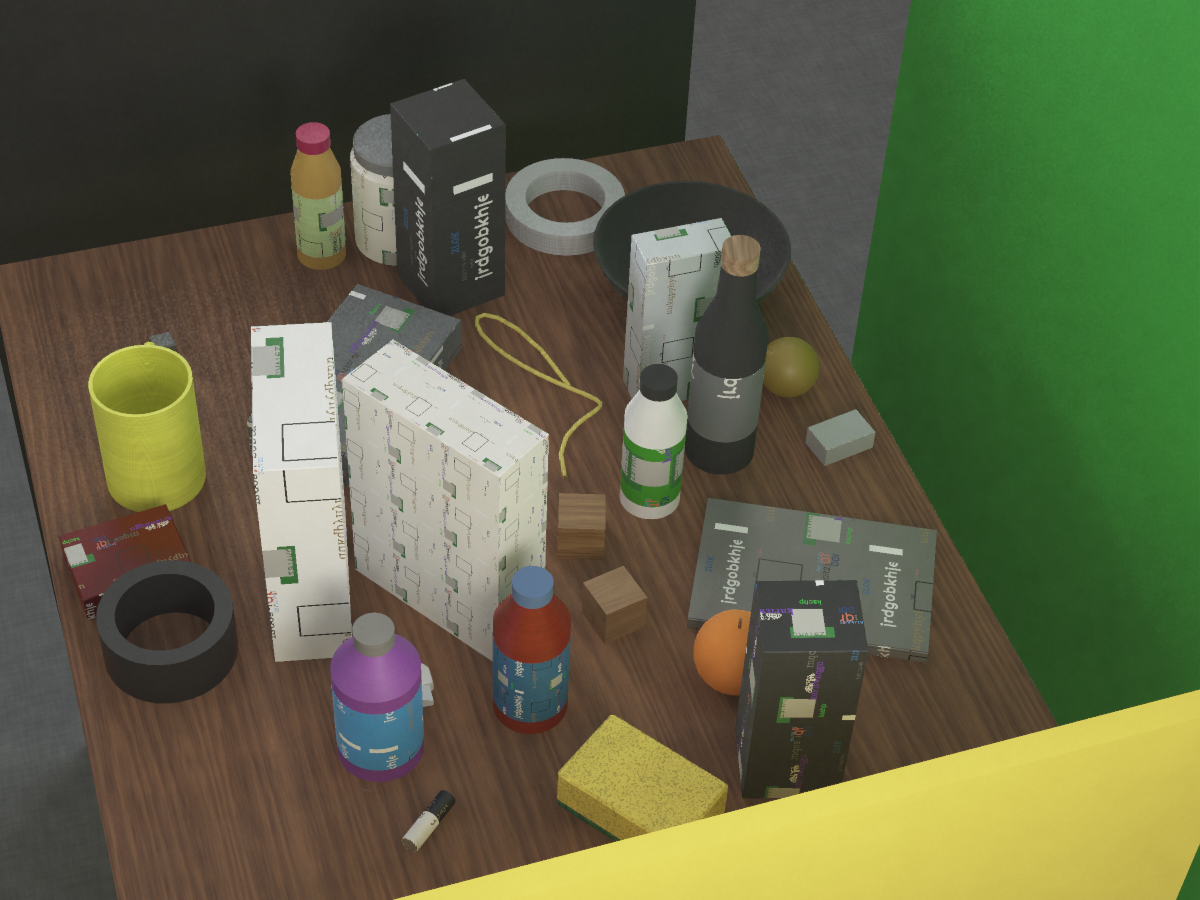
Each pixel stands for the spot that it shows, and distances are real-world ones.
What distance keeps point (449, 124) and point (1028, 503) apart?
0.69 m

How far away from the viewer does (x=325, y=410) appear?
1.59 m

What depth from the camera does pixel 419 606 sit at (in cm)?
174.3

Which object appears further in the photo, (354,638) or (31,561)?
(31,561)

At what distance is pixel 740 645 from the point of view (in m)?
1.66

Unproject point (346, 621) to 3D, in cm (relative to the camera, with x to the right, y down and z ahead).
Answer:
(-19.5, 13.2, 168.4)

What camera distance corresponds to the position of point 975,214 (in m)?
2.11

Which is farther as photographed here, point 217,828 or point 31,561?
point 31,561

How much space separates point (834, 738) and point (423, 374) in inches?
15.88

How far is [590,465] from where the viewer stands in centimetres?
186.7

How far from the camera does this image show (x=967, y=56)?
2057 millimetres

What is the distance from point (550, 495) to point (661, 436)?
0.14m

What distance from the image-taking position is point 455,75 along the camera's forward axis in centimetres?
217.3

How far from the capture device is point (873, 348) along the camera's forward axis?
8.001 ft

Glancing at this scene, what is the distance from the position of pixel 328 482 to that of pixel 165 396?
1.026ft

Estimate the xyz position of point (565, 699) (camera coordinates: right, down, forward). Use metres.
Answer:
(-0.026, 0.191, 1.671)

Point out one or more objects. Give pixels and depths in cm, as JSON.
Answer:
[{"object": "bottle", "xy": [728, 366], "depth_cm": 177.1}]

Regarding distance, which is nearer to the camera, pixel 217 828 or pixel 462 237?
pixel 217 828
